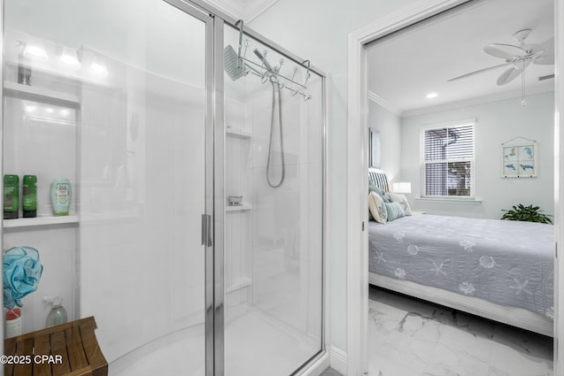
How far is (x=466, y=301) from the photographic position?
7.25 feet

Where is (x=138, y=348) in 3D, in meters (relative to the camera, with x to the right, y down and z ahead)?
(-0.65, 0.73, 1.20)

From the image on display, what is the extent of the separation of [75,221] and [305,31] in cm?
186

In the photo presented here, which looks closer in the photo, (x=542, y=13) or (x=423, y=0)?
(x=423, y=0)

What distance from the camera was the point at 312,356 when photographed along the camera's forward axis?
5.51 feet

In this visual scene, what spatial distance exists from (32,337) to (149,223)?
1.74ft

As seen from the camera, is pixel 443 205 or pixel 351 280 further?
pixel 443 205

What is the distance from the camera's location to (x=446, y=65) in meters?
3.41

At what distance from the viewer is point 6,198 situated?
826 millimetres

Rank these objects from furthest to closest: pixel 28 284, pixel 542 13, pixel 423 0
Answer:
1. pixel 542 13
2. pixel 423 0
3. pixel 28 284

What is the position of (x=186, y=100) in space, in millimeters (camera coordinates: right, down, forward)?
(-424, -388, 1180)

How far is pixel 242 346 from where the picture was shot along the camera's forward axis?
1330 millimetres

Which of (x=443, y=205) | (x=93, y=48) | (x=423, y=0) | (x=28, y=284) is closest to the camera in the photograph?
(x=28, y=284)

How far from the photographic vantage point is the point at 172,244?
128cm

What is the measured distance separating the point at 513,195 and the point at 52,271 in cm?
567

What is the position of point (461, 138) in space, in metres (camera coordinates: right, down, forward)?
(3.33, -0.92, 4.94)

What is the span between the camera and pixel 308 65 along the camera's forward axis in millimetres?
1648

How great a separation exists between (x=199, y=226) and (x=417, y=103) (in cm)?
503

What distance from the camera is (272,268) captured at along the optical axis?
5.07 ft

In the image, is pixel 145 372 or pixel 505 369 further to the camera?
pixel 505 369

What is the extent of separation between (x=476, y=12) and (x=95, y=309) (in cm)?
352

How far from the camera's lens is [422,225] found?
309 centimetres

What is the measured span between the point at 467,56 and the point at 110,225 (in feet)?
13.1
